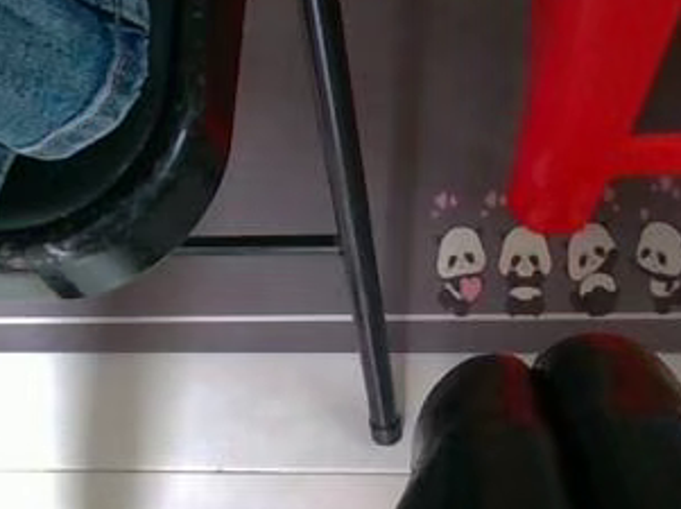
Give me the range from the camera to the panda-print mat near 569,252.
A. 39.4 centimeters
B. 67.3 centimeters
B.
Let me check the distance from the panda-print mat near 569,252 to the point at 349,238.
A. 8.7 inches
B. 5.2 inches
A.
